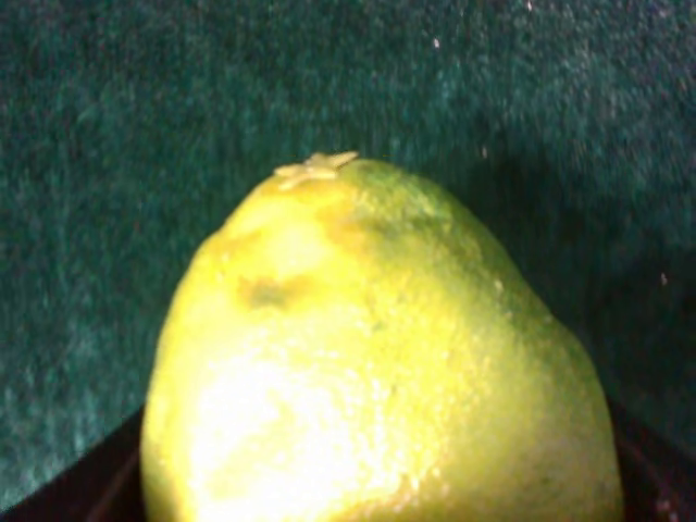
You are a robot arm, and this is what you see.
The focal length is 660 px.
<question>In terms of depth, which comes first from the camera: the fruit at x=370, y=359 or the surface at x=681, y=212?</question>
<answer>The fruit at x=370, y=359</answer>
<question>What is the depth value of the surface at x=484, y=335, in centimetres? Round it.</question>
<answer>8 centimetres</answer>
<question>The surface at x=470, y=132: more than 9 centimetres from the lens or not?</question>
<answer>Yes</answer>
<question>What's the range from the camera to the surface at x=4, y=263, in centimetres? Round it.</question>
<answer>20 centimetres</answer>
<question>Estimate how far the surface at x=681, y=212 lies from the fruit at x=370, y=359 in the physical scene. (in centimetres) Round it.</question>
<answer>14 centimetres</answer>
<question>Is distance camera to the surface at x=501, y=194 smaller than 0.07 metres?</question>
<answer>No</answer>
